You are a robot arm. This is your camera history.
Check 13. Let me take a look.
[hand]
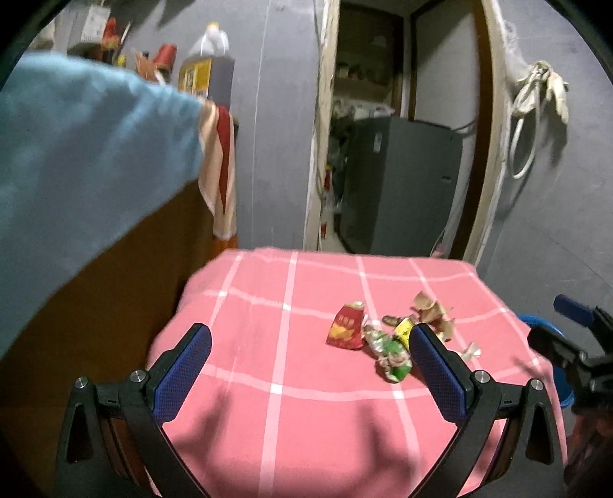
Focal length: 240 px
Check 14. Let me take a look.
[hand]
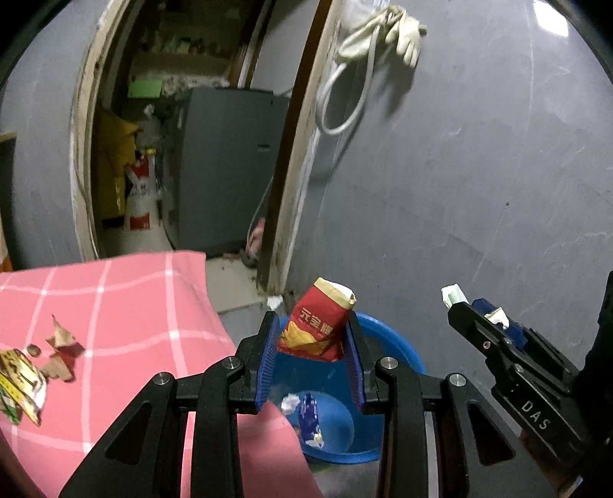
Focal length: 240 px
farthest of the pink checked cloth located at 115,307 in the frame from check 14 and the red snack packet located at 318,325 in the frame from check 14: The pink checked cloth.
